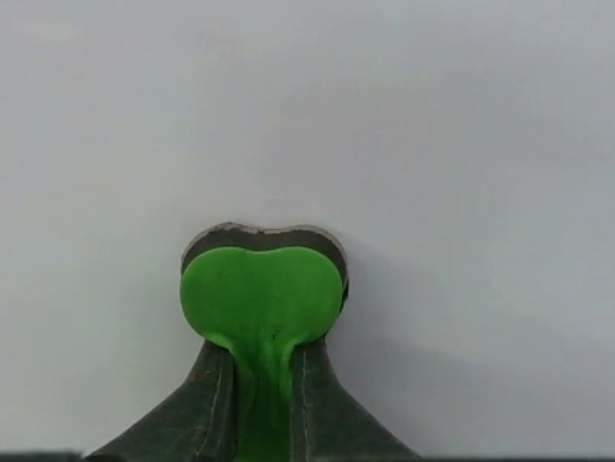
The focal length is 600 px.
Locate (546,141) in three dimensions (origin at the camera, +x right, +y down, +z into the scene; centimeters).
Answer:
(5.1, -1.9, 12.9)

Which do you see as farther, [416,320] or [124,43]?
[416,320]

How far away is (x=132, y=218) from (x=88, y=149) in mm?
17

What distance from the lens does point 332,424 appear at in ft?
0.301

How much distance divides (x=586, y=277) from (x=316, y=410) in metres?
0.082

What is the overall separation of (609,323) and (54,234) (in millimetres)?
135

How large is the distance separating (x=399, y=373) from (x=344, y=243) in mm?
40

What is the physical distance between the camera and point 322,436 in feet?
0.284

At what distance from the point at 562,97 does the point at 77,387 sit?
0.132 meters

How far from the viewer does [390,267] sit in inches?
5.51

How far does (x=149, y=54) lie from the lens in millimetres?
118

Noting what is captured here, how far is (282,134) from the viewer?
0.413 feet

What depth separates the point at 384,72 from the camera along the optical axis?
122mm

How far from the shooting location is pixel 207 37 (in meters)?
0.118

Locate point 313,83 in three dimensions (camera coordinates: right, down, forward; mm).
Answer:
(1, -29, 122)

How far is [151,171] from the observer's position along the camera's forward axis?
12.8 centimetres

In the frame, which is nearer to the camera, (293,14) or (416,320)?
(293,14)

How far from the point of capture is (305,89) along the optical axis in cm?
12.3

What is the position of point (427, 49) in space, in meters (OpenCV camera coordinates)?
(0.023, -0.035, 0.121)

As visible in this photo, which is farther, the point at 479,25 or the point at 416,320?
the point at 416,320

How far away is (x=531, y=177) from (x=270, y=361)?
0.069 m
